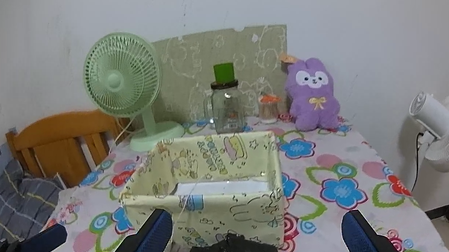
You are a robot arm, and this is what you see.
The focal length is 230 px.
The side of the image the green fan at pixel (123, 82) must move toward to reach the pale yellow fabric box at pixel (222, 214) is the right.
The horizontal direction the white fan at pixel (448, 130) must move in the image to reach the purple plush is left.
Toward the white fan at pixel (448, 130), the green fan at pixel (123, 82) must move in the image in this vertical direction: down.
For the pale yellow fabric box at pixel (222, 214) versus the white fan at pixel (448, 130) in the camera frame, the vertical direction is down.
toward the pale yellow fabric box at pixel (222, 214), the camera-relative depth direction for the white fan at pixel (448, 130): closer
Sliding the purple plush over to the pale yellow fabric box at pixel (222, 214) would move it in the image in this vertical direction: down.
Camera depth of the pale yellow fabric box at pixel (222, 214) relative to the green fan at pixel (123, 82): closer.
